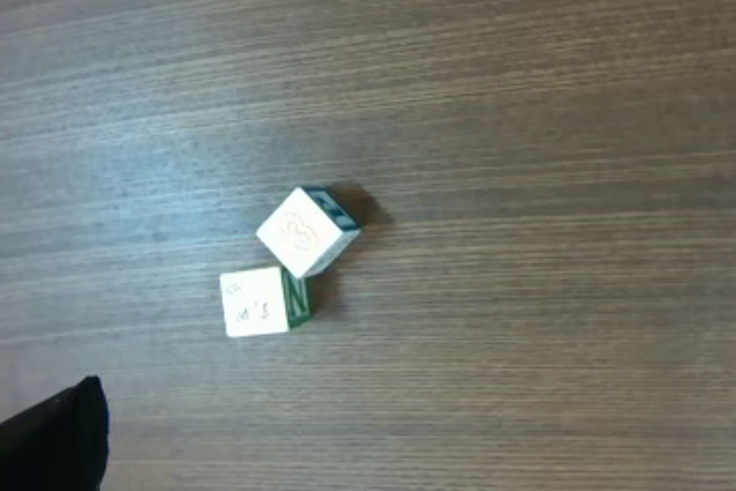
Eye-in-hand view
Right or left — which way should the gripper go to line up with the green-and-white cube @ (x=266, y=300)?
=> left
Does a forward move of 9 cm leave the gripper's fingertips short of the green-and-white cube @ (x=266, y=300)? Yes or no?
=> yes
